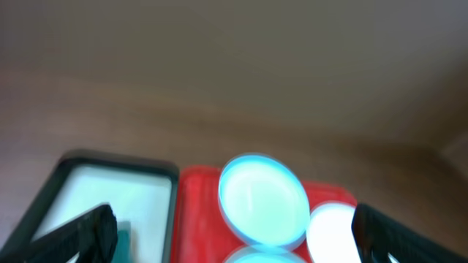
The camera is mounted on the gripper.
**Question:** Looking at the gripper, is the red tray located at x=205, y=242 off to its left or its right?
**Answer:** left

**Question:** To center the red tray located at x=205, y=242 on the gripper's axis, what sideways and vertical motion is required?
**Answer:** 1.8 inches to the left, 9.8 inches down

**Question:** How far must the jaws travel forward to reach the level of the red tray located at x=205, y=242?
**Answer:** 7.4 inches

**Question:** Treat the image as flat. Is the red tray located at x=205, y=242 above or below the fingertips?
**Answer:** below

